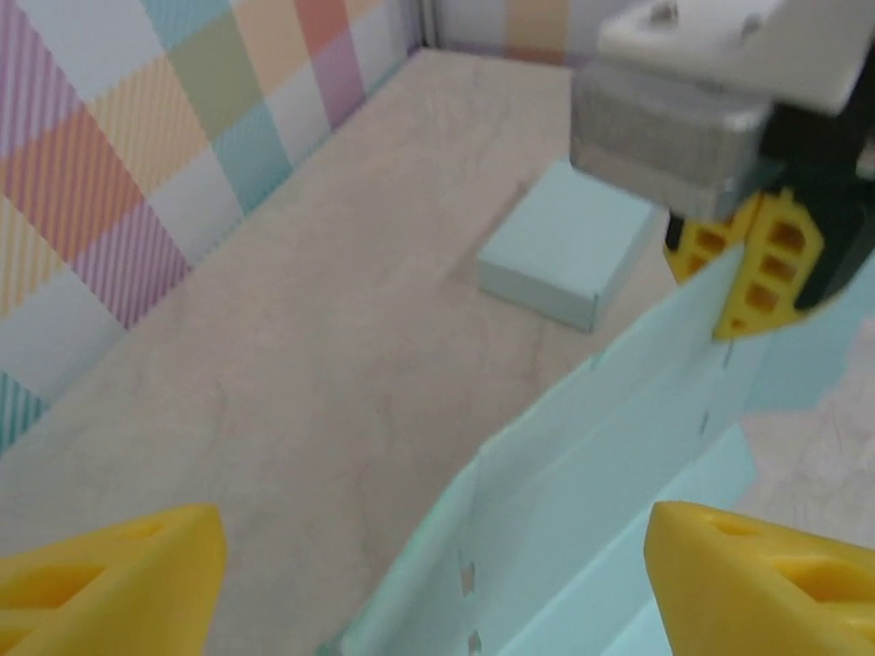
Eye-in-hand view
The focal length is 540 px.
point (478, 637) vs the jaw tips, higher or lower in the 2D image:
lower
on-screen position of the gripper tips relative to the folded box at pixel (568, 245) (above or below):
below
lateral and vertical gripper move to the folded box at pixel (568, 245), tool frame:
0.111 metres to the right, 0.055 metres down
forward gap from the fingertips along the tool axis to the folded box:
0.348 metres
